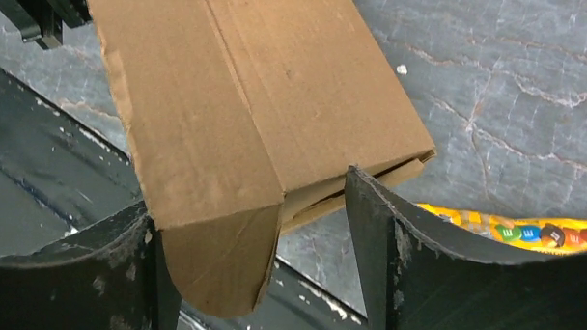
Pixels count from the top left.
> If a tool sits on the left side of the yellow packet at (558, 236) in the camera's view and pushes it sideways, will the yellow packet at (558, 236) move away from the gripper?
Yes
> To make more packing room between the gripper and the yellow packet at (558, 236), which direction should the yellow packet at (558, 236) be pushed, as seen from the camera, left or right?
Right
